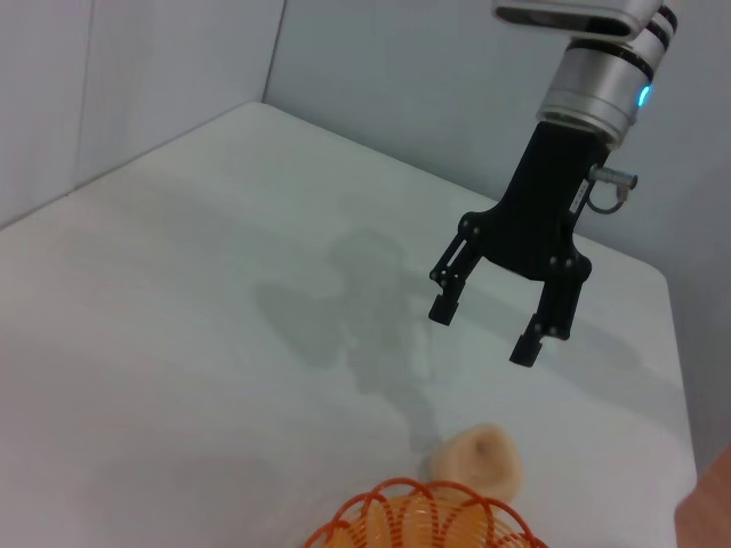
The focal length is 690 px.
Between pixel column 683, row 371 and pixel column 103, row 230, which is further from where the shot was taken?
Pixel column 683, row 371.
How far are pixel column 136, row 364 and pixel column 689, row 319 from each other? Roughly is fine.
712 millimeters.
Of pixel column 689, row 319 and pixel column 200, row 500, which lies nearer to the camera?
Pixel column 200, row 500.
